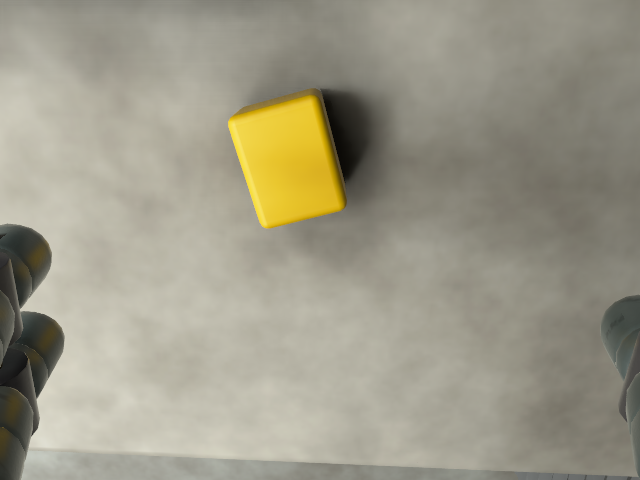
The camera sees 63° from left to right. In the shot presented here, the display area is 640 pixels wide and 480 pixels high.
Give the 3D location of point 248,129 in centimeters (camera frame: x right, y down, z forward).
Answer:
(-2.8, -4.4, 20.6)

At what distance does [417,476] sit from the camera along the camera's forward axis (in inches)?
56.54

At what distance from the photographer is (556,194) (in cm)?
24.9

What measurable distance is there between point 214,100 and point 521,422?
0.244 metres

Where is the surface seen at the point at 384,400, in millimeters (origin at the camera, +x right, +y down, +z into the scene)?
(37, 91, 294)

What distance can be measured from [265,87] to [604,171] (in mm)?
164

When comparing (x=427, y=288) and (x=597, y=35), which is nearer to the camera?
(x=597, y=35)

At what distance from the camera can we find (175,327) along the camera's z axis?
0.278 meters

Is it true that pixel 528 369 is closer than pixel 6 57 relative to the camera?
No

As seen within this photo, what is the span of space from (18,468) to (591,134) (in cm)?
24.8

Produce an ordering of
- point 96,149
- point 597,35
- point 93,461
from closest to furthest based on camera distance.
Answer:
point 597,35 < point 96,149 < point 93,461

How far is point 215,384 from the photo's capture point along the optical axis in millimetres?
292

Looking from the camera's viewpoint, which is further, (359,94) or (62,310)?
(62,310)

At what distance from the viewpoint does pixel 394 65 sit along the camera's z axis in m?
0.229

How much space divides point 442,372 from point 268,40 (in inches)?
7.64

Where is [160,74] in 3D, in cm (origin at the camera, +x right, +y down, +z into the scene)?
(-7.1, -7.4, 23.1)

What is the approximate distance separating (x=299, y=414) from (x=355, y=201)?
13.1 cm

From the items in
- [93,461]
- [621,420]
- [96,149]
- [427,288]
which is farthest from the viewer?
[93,461]

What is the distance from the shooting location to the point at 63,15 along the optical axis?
223 millimetres

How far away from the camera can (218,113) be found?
237 millimetres

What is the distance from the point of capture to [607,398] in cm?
29.2

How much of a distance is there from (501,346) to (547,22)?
0.162 meters

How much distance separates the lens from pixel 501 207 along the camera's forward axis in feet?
0.827
